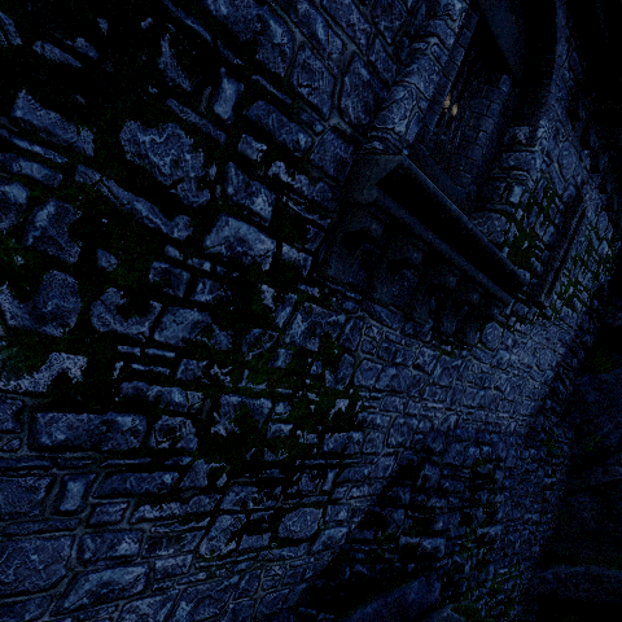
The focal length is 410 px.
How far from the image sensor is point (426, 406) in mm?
7278

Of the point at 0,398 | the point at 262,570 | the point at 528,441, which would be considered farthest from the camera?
the point at 528,441

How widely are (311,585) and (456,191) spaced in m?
6.44

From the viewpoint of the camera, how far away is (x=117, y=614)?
159 inches

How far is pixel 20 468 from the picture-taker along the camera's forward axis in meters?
3.01

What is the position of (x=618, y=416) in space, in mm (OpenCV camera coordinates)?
(9226, 3184, 13294)

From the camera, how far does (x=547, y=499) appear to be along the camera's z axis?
12.8 m

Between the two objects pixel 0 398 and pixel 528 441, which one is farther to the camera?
pixel 528 441

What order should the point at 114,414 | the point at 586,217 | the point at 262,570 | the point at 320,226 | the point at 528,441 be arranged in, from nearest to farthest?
the point at 114,414, the point at 320,226, the point at 262,570, the point at 586,217, the point at 528,441

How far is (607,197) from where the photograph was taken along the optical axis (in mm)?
10352

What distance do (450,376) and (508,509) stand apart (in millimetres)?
5747

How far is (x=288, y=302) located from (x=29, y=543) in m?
3.09

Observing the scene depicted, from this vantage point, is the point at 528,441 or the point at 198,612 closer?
the point at 198,612

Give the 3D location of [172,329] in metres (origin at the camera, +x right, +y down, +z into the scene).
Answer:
(-1.22, 0.16, 3.56)

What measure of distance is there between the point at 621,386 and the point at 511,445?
5754 mm

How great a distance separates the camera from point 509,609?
38.7 ft

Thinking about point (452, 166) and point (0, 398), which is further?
point (452, 166)

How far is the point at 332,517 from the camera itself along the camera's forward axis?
6268 millimetres

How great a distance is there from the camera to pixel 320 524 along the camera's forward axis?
6.10 m

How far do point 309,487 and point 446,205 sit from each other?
3.99m

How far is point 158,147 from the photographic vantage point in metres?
3.04

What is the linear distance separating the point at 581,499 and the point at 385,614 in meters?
10.3

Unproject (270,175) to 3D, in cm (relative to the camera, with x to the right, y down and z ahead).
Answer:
(-39, -125, 379)
